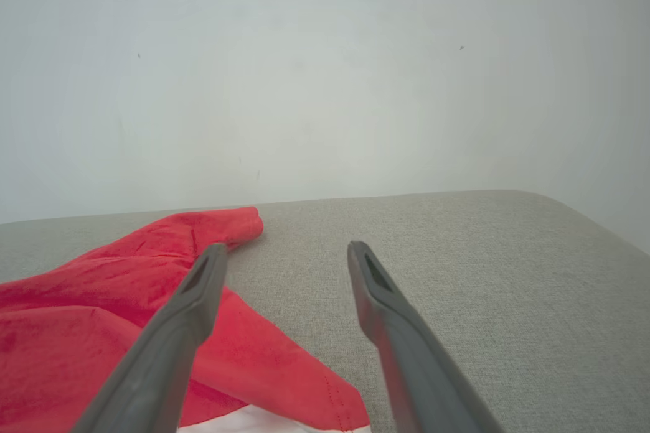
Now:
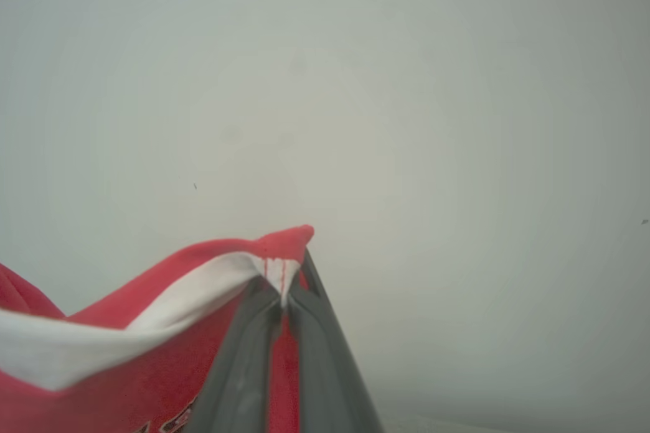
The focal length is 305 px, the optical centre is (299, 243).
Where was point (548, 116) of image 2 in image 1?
out of view
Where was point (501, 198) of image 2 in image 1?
[357, 34]
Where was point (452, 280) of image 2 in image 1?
[333, 105]
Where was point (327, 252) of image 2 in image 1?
[242, 97]
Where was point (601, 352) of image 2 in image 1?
[429, 143]
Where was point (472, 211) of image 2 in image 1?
[340, 47]
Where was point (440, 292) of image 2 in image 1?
[327, 116]
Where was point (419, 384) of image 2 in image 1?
[322, 195]
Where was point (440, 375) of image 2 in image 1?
[335, 184]
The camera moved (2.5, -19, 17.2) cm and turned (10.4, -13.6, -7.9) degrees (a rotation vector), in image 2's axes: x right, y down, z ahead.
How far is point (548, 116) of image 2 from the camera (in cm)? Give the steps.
Match in image 1: out of view, so can't triangulate
Depth by eye: about 33.0 cm
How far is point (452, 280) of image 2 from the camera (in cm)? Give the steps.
Match in image 1: (333, 105)
Lens distortion: small
With the camera's turn undone = (333, 105) rotated by (-10.4, 13.6, 7.9) degrees = (420, 172)
Parallax in y = 172 - 280 = -108 px
Pixels from centre = 172 - 243 = -71 px
Depth = (focal length * move down - pixels from centre * move ahead) / parallax = (305 * (-19) - (-71) * 17.2) / (-108) = (-5795 - (-1221.2)) / (-108) = -4573.8 / (-108) = 42.4 cm
